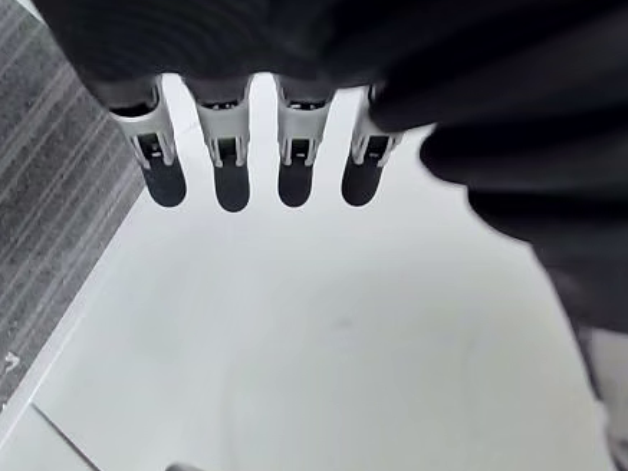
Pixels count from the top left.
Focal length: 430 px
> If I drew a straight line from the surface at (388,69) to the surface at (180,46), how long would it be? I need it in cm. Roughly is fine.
3
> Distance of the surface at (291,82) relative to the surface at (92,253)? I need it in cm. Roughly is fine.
58
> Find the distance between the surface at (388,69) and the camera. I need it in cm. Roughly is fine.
7
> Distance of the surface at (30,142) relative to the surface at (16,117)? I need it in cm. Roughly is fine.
3
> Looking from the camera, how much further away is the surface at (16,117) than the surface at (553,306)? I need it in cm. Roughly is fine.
34
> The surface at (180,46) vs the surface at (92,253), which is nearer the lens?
surface at (180,46)
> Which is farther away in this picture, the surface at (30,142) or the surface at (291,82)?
surface at (30,142)
